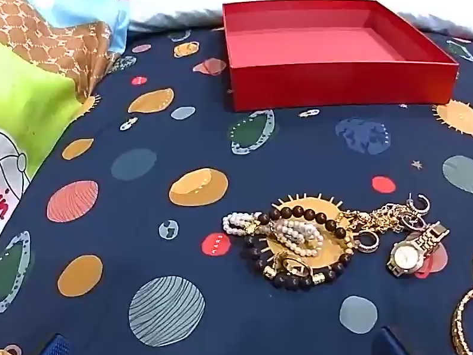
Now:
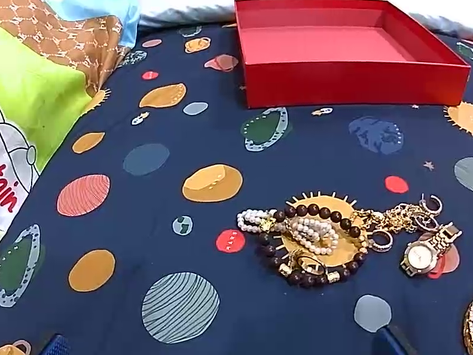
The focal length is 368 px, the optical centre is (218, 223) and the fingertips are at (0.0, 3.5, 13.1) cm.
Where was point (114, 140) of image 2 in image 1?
[103, 146]
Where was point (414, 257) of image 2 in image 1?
[401, 257]
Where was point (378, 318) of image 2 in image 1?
[364, 319]
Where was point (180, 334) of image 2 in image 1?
[166, 337]
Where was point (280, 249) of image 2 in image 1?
[265, 251]
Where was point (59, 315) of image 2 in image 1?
[49, 319]
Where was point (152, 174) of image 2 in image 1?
[140, 179]
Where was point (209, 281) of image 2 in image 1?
[195, 284]
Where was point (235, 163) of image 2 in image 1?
[222, 167]
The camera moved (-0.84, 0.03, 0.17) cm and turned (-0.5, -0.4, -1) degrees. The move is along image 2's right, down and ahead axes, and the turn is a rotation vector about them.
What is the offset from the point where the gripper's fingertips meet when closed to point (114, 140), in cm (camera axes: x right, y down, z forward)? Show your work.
In image 1: (103, 146)
Lens distortion: small
Corrected for the turn = (103, 146) rotated by (0.5, 0.4, 1) degrees = (107, 141)
Disparity in x = 107 - 114 = -7 px, too small to triangulate
Depth by eye ≈ 33.7 cm
Right of the camera ≈ -9.9 cm
Down from the camera ≈ -7.9 cm
From the fingertips = (right, down, depth) - fingertips = (-9.9, -7.9, 33.7) - (0.0, 3.5, 13.1) = (-9.9, -11.4, 20.6) cm
If I closed now, would that point be between the fingertips? no
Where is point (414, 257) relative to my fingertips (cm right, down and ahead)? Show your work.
In image 1: (401, 257)
Lens distortion: too large to triangulate
Depth by eye ≈ 21.2 cm
Right of the camera ≈ 12.6 cm
Down from the camera ≈ 2.2 cm
From the fingertips = (right, down, depth) - fingertips = (12.6, 2.2, 21.2) - (0.0, 3.5, 13.1) = (12.6, -1.3, 8.1) cm
If I closed now, would that point be between the fingertips? no
